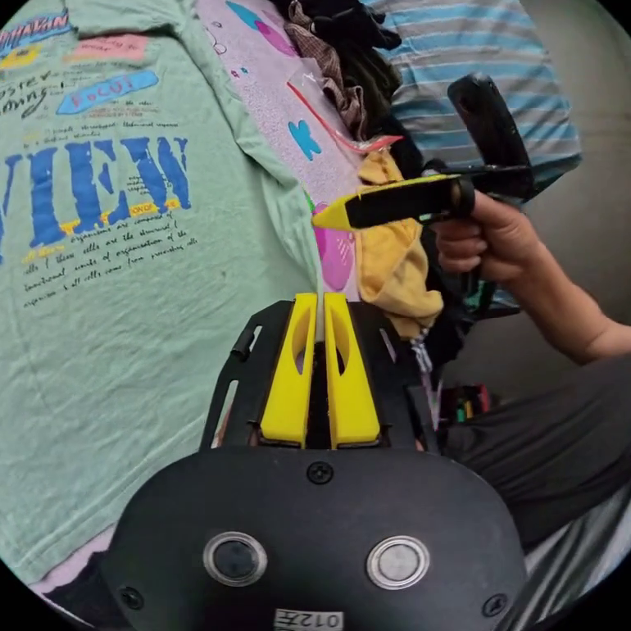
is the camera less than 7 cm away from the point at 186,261 Nope
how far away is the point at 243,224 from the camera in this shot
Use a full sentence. Seen from the camera, the point at 243,224 lies at a depth of 22.0 cm.
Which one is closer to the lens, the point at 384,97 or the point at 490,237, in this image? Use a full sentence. Between the point at 384,97 and the point at 490,237, the one more in the foreground is the point at 490,237.
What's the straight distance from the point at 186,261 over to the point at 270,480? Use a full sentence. The estimated distance from the point at 270,480 to the point at 186,261 is 17.5 cm.
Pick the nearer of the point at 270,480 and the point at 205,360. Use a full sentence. Looking at the point at 270,480 and the point at 205,360, what sits nearer the lens is the point at 270,480.
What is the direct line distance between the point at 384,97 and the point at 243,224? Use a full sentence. The 3D distance between the point at 384,97 and the point at 243,224 comes to 69.2 cm.
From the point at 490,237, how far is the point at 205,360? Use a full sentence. The straight-line distance between the point at 490,237 and the point at 205,360 is 25.2 cm.
